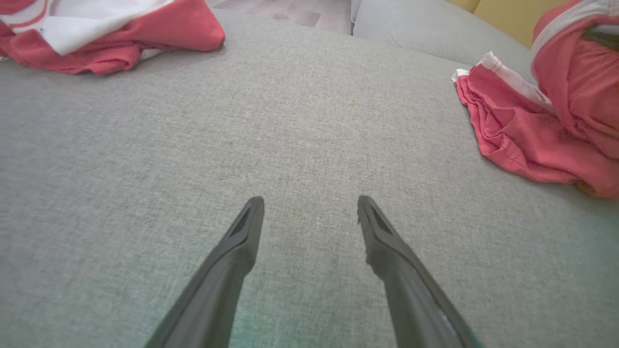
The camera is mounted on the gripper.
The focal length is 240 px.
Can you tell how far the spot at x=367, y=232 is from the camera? Around 3.5 inches.
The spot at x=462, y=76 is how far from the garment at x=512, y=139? ~4.5 inches
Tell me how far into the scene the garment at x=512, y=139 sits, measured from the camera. Roughly 6.7 inches from the viewpoint.
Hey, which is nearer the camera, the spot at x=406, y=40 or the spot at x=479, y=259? The spot at x=479, y=259, it seems.
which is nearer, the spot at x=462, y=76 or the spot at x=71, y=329 The nearer one is the spot at x=71, y=329.
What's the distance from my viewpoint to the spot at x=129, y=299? Approximately 3.7 inches.
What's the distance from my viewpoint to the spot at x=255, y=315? Roughly 3.9 inches from the viewpoint.
